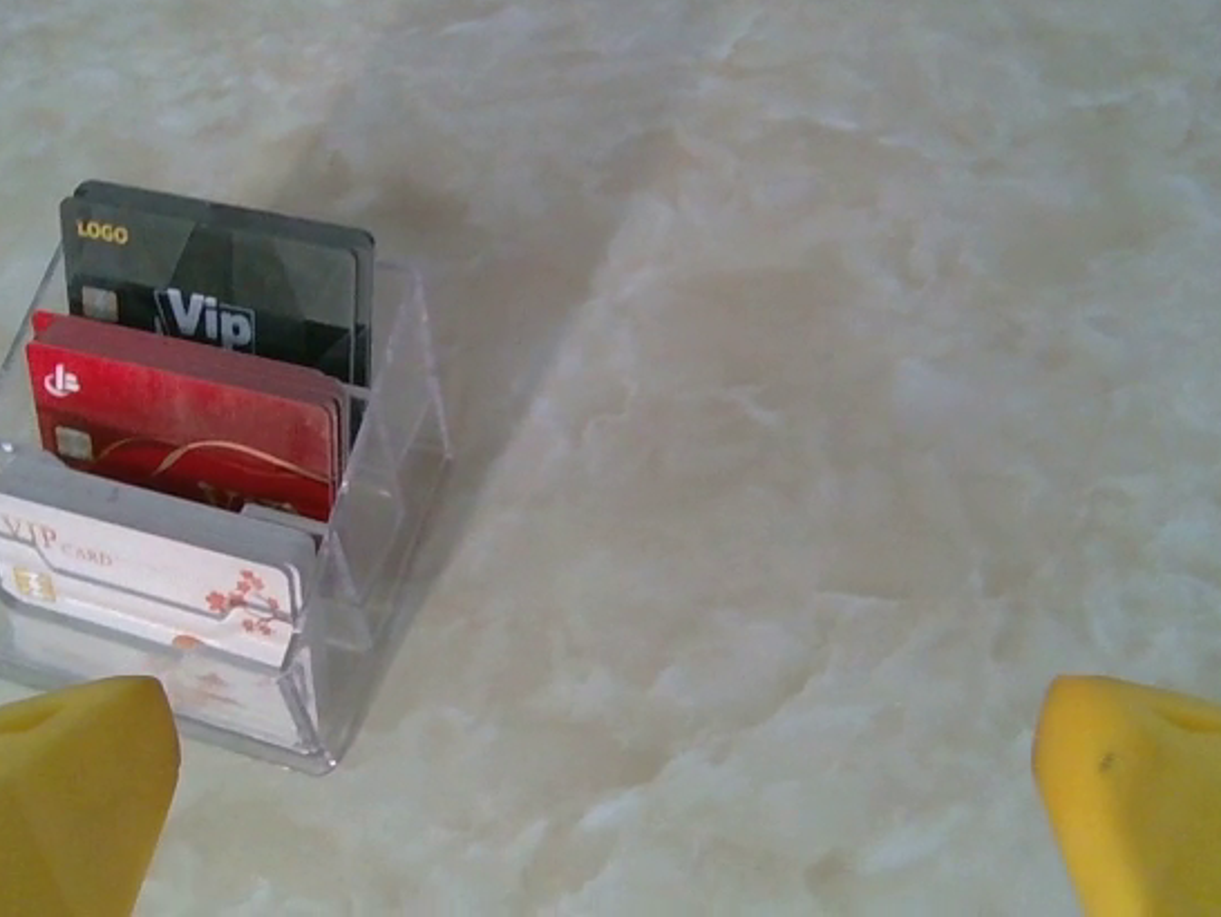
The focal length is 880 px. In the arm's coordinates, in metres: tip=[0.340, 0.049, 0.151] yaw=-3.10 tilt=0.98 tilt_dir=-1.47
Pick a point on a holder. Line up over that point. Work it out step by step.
Holder: at (296, 714)
Spot straight below the gripper: (659, 819)
Gap right in the picture ~ -0.086 m
Gap up in the picture ~ 0.023 m
Picture right, in the arm's axes = (cos(yaw), sin(yaw)) = (cos(-3.10), sin(-3.10)) = (-0.999, -0.042)
Picture up, in the arm's axes = (-sin(yaw), cos(yaw)) = (0.042, -0.999)
Move = gap right * picture right + gap up * picture up = -0.086 * (-0.999, -0.042) + 0.023 * (0.042, -0.999) = (0.087, -0.019) m
Goal = tip + move = (0.340, 0.049) + (0.087, -0.019) = (0.427, 0.030) m
Length of the move = sqrt(0.087**2 + (-0.019)**2) = 0.089 m
Lined up to begin with (within 0.02 m)? 0.089 >= 0.02, so no
